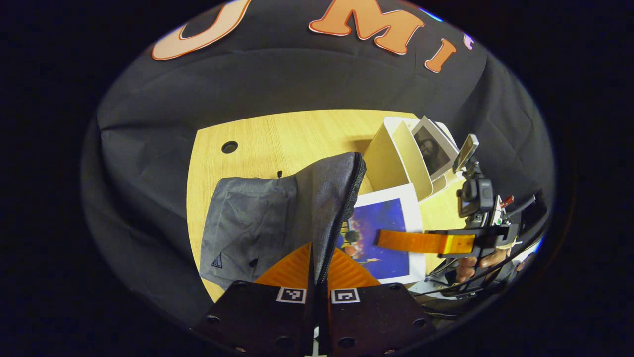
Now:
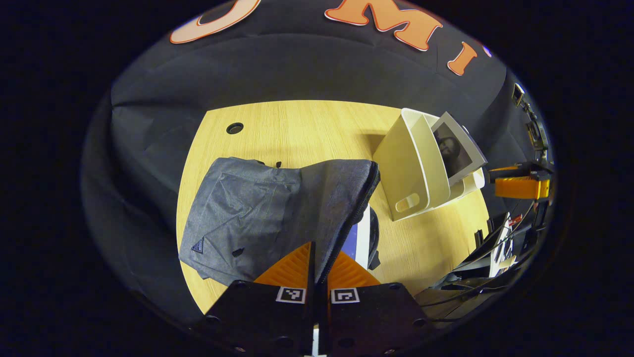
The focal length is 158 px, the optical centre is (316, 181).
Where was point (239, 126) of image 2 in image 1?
[234, 144]
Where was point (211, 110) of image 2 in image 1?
[202, 129]
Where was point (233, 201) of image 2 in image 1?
[242, 217]
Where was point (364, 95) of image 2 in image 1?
[347, 102]
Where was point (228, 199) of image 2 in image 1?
[238, 215]
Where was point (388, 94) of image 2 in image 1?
[369, 99]
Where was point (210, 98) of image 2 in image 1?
[200, 117]
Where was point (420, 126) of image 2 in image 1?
[401, 131]
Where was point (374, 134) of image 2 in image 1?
[360, 139]
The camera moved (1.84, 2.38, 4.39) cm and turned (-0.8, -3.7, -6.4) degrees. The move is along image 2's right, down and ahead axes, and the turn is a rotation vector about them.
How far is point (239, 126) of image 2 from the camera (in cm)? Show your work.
Same point in image 1: (234, 144)
Lens distortion: too large to triangulate
Depth by eye ≈ 44.3 cm
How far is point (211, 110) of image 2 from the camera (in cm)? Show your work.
Same point in image 1: (202, 129)
Lens distortion: too large to triangulate
Depth by eye ≈ 46.7 cm
